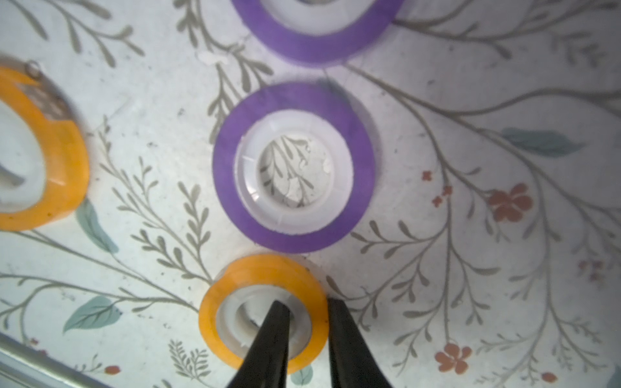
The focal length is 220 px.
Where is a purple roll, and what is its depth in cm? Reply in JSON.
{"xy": [298, 96], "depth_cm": 6.9}
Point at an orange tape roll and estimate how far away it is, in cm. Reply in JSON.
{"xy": [259, 279], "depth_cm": 8.6}
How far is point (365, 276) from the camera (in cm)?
9.4
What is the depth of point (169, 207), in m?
0.087
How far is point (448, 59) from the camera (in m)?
0.070
